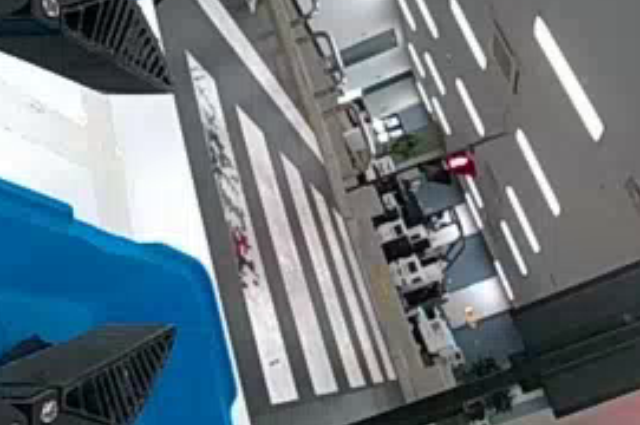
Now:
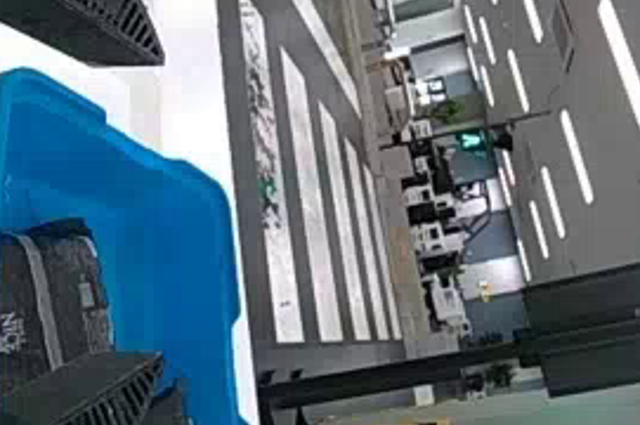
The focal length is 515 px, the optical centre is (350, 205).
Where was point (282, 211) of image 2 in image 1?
[258, 267]
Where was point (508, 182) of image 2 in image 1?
[477, 206]
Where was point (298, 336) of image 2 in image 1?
[292, 394]
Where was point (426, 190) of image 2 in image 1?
[398, 224]
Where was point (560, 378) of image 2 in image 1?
[564, 396]
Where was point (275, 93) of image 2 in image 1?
[236, 151]
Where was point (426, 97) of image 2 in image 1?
[384, 135]
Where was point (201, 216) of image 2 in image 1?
[182, 293]
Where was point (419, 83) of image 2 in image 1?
[375, 122]
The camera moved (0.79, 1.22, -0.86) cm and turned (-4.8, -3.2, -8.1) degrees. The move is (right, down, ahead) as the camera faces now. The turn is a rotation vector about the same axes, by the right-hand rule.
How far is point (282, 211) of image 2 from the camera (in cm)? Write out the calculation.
Match in image 1: (258, 267)
Lens distortion: small
Without the rotation = (258, 267) rotated by (4.8, 3.2, 8.1) degrees = (283, 212)
Disparity in x = 283 − 282 = 1 px, too small to triangulate
Depth by eye ≈ 310.7 cm
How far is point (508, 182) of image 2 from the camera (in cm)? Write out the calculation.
Match in image 1: (477, 206)
Lens distortion: small
Without the rotation = (477, 206) rotated by (4.8, 3.2, 8.1) degrees = (510, 183)
Disparity in x = 510 − 508 = 2 px, too small to triangulate
Depth by eye ≈ 845.9 cm
